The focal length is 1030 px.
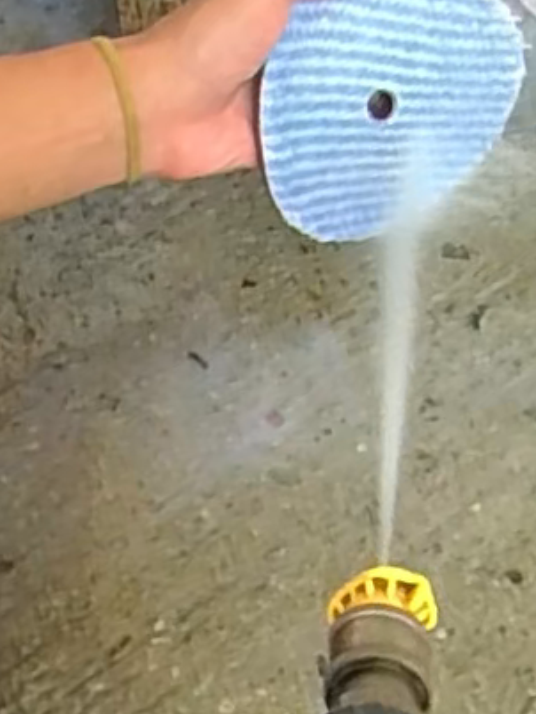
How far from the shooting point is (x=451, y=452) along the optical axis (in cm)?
54.8

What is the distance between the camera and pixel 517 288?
0.575 meters

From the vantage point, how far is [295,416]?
552 millimetres

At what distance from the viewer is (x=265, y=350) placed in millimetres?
562

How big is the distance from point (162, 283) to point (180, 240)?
0.027 meters

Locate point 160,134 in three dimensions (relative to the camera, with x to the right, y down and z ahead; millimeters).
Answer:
(-43, -90, 407)

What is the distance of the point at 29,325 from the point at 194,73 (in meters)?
0.212

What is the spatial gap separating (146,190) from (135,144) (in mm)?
180

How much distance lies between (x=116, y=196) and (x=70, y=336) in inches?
3.44

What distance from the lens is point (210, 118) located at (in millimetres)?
421

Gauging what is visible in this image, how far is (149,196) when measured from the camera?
1.917 feet

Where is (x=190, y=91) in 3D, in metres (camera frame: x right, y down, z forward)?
(-0.031, -0.105, 0.397)

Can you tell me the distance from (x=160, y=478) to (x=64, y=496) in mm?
49

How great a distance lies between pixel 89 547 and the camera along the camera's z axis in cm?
52.8

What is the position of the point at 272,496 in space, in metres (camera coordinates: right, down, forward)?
(0.002, 0.070, 0.539)

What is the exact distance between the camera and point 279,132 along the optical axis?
0.453 meters

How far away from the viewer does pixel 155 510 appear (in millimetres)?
534
